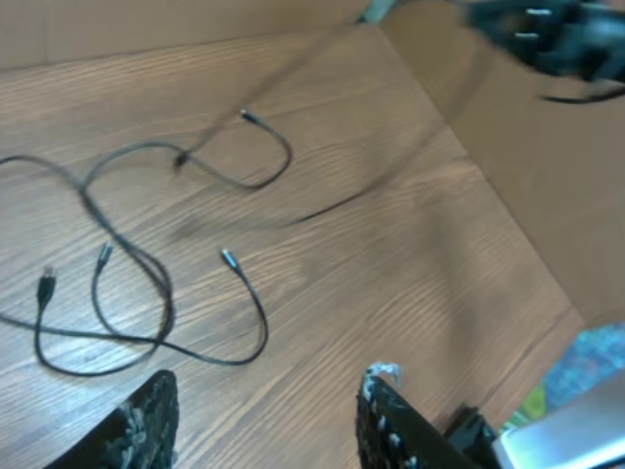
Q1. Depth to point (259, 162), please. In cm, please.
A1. 72.6

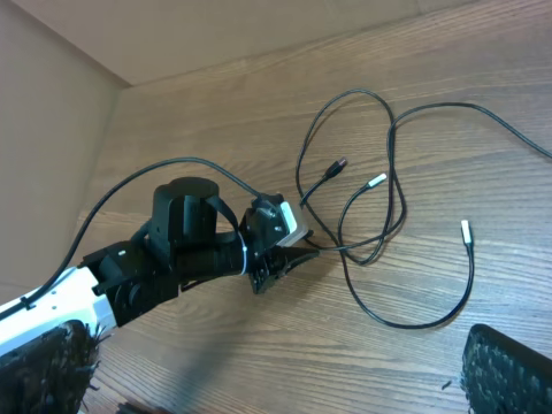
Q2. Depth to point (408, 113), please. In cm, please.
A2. 57.0

